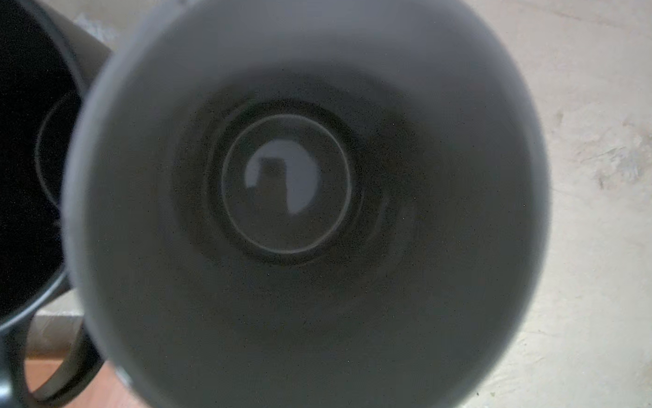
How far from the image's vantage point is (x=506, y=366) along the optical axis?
0.203 metres

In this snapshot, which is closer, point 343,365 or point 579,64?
point 343,365

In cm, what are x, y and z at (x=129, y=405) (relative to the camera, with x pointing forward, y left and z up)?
(16.6, 10.3, -9.8)

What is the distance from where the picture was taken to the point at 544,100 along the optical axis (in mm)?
189

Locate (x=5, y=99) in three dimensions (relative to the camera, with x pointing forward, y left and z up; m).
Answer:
(0.115, 0.123, 0.037)

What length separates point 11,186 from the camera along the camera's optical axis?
12.8cm

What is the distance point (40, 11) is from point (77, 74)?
0.014 m

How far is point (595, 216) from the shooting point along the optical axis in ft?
0.665

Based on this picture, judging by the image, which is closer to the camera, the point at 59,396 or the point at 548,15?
the point at 59,396

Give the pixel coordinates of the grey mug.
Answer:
(300, 183)

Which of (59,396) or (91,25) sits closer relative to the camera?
(59,396)

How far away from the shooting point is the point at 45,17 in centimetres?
6.2

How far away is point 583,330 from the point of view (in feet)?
0.687

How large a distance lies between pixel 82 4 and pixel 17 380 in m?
0.152

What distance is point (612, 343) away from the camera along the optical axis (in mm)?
214

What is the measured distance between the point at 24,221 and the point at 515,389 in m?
0.276

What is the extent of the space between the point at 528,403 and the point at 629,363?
7.5 centimetres

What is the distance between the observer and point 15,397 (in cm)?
8.9
